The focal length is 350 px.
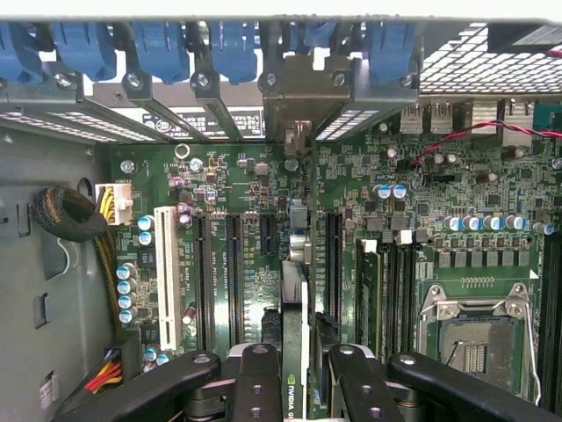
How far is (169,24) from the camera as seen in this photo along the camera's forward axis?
8.5cm

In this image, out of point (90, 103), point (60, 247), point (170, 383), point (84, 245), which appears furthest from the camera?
point (84, 245)

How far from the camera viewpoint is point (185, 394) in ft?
0.30

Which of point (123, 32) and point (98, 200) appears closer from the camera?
point (123, 32)

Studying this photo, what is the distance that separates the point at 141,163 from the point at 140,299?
0.276 ft

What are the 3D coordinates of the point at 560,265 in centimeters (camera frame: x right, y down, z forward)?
(18.3, 3.3, 22.3)

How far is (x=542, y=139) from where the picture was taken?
217mm

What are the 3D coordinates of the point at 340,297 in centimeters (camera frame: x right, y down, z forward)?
(3.8, 5.2, 21.9)

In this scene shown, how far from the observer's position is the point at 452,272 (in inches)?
8.74

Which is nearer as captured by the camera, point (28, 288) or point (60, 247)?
point (28, 288)

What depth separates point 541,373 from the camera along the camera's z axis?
230 mm

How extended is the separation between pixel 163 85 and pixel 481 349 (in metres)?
0.24

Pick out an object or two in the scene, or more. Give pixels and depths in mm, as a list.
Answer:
- empty CPU socket [475, 343]: 226 mm
- motherboard [255, 185]: 214 mm
- gpu [295, 326]: 137 mm

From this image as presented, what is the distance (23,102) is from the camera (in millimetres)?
102

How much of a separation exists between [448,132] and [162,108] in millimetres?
162

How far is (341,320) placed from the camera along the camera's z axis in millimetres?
220

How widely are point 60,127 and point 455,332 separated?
9.86 inches

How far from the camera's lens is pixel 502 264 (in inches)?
8.72
